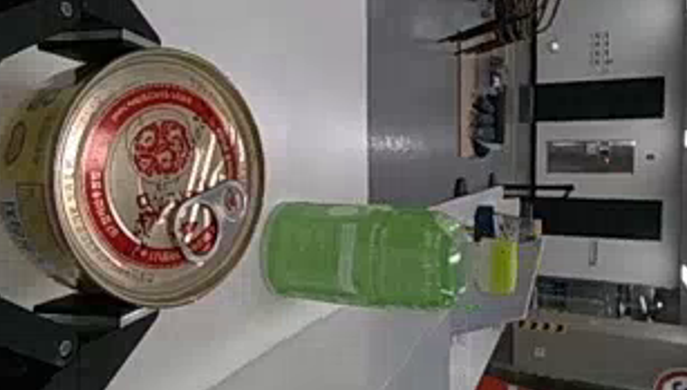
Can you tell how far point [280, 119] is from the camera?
roughly 0.333 m
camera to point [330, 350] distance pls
roughly 0.318 m
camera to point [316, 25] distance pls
roughly 0.374 m
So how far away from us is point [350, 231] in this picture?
roughly 0.288 m
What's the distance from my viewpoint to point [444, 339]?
roughly 0.401 m
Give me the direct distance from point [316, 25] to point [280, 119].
roughly 0.093 m
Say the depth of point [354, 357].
roughly 0.305 m
